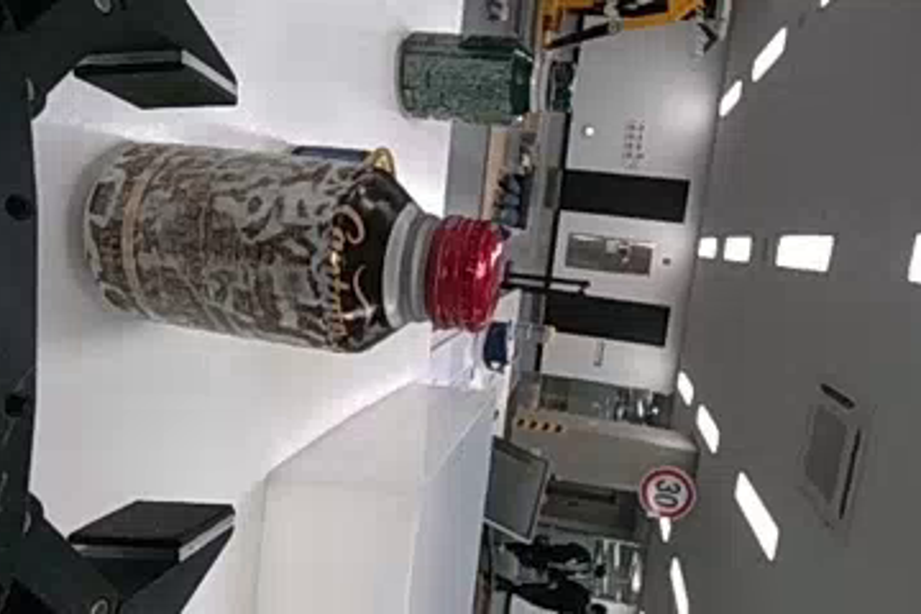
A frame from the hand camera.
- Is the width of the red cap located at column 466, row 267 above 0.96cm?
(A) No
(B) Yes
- B
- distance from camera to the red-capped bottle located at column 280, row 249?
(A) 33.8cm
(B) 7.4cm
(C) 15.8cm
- C
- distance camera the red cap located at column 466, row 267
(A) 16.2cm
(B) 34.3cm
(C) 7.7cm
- A
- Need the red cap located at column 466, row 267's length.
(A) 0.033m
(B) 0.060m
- A
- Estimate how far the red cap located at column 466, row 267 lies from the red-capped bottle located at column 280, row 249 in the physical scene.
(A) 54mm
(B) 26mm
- A
